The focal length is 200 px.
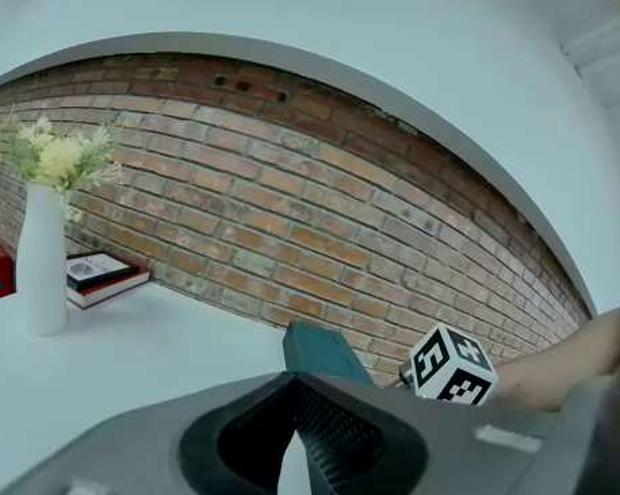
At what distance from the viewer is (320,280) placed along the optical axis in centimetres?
56.8

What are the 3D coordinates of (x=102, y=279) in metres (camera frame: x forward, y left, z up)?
(0.321, 0.462, -0.057)

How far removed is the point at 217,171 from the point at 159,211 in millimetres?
206

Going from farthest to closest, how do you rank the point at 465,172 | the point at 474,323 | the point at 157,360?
the point at 474,323 > the point at 465,172 > the point at 157,360

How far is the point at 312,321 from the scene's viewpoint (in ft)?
1.882

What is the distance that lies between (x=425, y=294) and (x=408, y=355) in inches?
8.88

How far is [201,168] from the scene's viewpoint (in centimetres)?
50.6

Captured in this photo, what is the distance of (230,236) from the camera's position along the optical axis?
529 millimetres

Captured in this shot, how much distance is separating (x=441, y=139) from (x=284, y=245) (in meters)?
0.539

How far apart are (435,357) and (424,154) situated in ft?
1.980

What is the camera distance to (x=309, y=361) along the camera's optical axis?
0.339 metres

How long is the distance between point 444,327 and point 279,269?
424 millimetres

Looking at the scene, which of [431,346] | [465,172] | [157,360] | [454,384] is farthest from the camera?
[465,172]

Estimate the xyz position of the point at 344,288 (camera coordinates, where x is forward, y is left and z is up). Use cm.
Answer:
(57.8, -10.1, -11.8)

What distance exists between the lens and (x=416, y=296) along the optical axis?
61.0 centimetres

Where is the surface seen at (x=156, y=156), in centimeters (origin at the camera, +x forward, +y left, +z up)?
(48.5, 43.6, 28.2)

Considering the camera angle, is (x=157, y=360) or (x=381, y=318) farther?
(x=381, y=318)

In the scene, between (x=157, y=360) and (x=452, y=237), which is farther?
(x=452, y=237)

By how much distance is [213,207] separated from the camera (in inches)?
20.40

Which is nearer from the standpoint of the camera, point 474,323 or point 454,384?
point 454,384

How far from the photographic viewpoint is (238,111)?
508 mm

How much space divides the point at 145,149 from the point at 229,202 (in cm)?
32.4

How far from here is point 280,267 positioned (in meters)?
0.551
